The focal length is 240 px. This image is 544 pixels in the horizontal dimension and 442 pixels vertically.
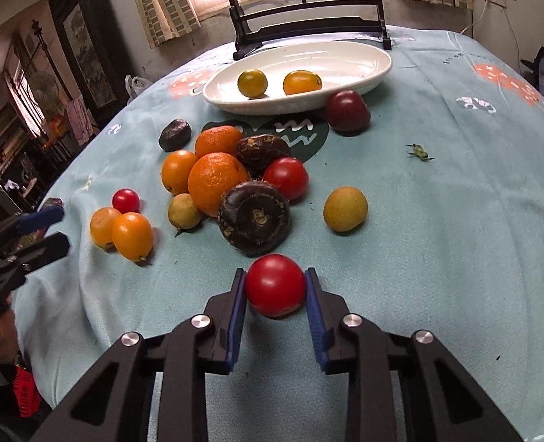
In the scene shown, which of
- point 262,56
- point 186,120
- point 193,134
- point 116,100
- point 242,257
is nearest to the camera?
point 242,257

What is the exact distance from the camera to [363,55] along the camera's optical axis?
276mm

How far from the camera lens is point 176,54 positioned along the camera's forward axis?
114.8 centimetres

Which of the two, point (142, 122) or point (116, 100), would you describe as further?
point (116, 100)

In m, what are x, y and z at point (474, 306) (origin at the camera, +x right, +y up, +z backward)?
(0.105, -0.045, -0.086)

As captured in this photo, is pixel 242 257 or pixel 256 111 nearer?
pixel 242 257

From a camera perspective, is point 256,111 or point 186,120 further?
point 186,120

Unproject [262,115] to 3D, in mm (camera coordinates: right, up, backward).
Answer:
(-10, 110, -234)

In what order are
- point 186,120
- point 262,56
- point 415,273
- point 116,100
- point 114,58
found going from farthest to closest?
1. point 116,100
2. point 114,58
3. point 262,56
4. point 186,120
5. point 415,273

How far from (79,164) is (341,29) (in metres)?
0.636

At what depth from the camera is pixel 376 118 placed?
203 mm

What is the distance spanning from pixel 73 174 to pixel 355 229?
19.33 inches

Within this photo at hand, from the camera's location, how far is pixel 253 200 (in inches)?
5.39

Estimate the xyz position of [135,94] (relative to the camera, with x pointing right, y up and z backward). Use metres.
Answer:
(-0.744, 0.677, -1.021)

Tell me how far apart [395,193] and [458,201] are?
1.85 inches

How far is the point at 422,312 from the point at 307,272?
0.208ft

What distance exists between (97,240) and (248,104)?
0.188m

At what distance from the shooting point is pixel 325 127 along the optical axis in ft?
0.697

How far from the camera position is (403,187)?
14.6 centimetres

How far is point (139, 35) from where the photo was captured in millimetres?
1049

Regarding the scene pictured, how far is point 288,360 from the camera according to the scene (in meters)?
0.103

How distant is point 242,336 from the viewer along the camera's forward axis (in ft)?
0.385

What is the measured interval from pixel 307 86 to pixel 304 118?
0.034 metres
